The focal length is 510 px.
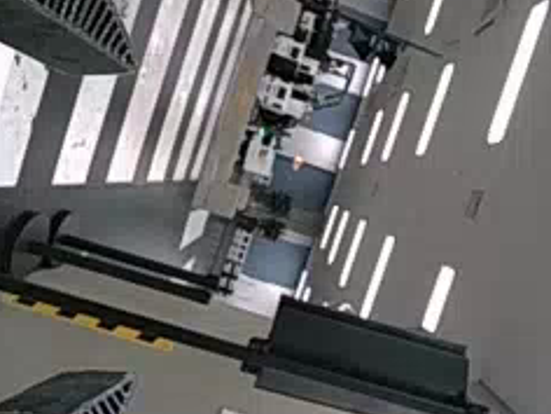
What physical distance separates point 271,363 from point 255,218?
8909 millimetres

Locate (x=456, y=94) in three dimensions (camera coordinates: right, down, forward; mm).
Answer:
(2091, -1296, 5688)

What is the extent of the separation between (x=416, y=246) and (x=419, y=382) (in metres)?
3.829

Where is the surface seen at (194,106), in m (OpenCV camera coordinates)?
(-0.733, -0.932, 4.818)

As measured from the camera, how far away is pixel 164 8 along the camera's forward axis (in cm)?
322.9

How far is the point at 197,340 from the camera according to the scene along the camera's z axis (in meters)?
1.594

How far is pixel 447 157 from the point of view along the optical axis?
5263 millimetres

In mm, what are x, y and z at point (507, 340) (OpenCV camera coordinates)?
(1459, 837, 3021)

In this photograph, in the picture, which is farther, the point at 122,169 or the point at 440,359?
the point at 122,169

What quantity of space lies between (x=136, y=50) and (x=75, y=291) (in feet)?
4.606

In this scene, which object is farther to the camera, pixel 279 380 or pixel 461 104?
pixel 461 104

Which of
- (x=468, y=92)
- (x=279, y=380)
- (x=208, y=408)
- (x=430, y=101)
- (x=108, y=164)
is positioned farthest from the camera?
(x=430, y=101)

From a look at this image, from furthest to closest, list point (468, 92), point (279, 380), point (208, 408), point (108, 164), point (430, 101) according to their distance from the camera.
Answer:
point (430, 101) → point (468, 92) → point (108, 164) → point (208, 408) → point (279, 380)

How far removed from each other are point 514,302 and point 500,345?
0.285m

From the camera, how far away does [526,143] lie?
358.8cm

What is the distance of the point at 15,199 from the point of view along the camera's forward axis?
215.4cm

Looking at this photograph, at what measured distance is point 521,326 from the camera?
2915 millimetres

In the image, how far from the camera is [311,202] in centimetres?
1069.6

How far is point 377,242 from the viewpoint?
702.9cm

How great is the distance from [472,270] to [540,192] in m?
0.894

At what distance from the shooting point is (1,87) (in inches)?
20.40

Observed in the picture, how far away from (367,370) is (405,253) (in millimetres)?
4207

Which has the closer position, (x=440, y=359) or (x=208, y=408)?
(x=440, y=359)
